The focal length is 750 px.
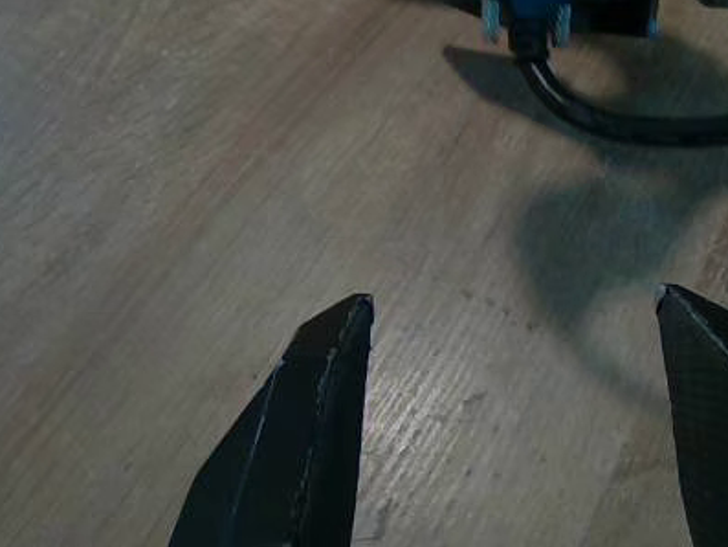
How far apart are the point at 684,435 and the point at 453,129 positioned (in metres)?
0.192

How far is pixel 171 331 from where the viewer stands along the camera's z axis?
24.8cm

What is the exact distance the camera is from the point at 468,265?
0.248m

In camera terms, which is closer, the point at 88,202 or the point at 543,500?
the point at 543,500

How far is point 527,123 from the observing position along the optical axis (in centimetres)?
26.9

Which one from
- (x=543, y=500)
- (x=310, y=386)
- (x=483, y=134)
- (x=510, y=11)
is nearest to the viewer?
(x=310, y=386)

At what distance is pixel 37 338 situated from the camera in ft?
0.829

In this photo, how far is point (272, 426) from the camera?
0.263 ft

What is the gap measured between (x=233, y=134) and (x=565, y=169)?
12.2 cm

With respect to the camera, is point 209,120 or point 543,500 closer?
point 543,500

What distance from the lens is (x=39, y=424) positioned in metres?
0.243

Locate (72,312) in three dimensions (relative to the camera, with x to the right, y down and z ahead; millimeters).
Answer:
(-94, 12, 254)

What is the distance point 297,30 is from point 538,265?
136 mm

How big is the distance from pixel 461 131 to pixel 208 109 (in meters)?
0.096

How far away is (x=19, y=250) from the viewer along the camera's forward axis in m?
0.266

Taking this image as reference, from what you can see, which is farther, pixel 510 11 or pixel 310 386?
pixel 510 11

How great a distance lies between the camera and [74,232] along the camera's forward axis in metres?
0.266

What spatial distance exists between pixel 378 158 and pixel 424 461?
107mm

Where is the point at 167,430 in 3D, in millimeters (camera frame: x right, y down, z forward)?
(-59, 48, 238)

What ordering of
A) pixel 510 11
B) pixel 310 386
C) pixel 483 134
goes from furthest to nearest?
1. pixel 483 134
2. pixel 510 11
3. pixel 310 386

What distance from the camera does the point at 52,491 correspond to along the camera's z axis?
236 mm

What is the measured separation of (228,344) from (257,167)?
6.6 cm

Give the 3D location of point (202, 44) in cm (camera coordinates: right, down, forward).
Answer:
(-6.3, -9.0, 29.7)
